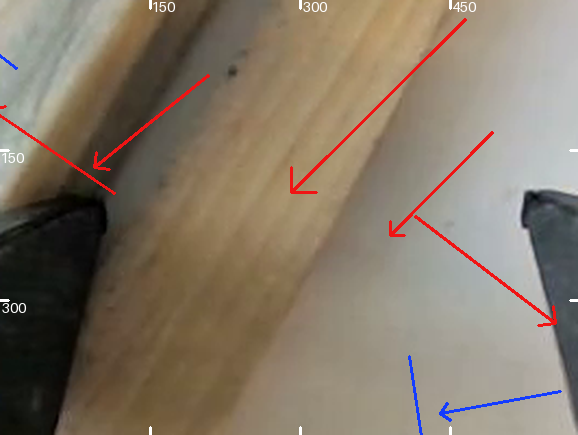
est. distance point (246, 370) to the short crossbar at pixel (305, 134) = 3.5 cm.
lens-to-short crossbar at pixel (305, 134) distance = 9.7 cm.
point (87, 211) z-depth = 9.4 cm.
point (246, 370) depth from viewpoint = 9.1 cm.
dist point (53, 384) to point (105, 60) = 4.3 cm.
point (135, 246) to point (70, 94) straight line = 2.3 cm.
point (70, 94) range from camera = 9.0 cm.
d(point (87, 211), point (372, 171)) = 4.3 cm.
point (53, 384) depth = 8.6 cm.
